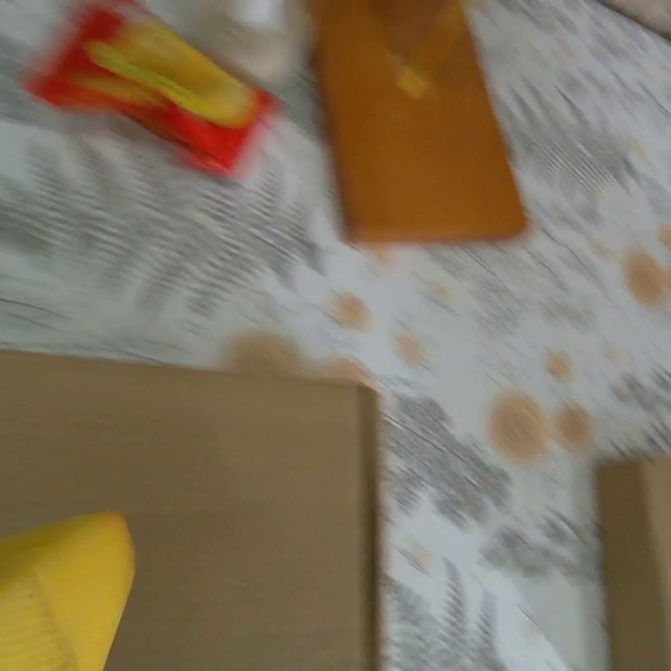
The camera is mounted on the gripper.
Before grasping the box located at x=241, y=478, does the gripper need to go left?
yep
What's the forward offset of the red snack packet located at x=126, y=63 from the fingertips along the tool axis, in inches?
7.7 inches from the fingertips.
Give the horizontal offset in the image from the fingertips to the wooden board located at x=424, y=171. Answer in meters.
Just about 0.015 meters right.
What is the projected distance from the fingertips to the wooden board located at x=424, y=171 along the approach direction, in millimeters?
That'd be 253 millimeters.
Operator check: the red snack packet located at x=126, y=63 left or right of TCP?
Left!
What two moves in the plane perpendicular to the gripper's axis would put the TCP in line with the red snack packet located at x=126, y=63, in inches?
Move 4.7 inches left and 3.0 inches up.
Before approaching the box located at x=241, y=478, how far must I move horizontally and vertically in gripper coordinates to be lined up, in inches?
It's 2.3 inches left and 2.4 inches down in the gripper's frame.
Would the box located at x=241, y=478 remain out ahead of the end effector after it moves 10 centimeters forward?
nope
